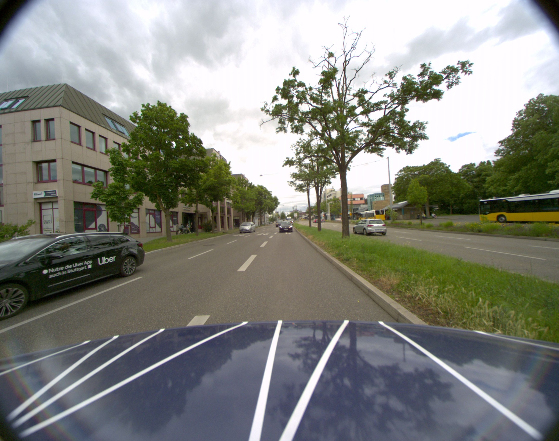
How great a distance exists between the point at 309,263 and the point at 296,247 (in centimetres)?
450

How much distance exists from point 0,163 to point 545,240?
38.8 m

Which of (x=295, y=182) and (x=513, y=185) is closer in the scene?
(x=295, y=182)

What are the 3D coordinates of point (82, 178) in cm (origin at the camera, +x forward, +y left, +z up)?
(2043, 2067, 461)

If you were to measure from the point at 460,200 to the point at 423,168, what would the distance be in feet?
94.6

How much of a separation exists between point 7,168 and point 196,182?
14.7 meters

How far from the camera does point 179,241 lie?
17018 mm

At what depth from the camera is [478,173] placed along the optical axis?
5288 cm

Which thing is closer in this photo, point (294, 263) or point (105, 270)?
point (105, 270)

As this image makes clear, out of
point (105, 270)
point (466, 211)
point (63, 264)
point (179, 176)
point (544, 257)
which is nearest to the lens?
point (63, 264)

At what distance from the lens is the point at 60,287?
426cm

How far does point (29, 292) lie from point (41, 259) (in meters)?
1.82

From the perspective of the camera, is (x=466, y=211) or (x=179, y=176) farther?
(x=466, y=211)

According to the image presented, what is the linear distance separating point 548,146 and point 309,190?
27097 millimetres

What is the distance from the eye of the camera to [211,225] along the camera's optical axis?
3057 centimetres

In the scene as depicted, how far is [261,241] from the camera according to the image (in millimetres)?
16337

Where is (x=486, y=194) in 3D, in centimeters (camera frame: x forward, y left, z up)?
(5087, -5339, 721)

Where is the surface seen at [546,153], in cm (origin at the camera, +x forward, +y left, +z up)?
(2147, -2904, 758)

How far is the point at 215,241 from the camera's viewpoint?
1871 cm

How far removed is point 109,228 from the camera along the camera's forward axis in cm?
1909

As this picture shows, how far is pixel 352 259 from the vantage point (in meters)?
6.57

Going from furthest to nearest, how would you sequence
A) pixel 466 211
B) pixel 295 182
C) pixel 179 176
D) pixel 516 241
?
pixel 466 211, pixel 295 182, pixel 179 176, pixel 516 241

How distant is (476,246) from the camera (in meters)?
10.1
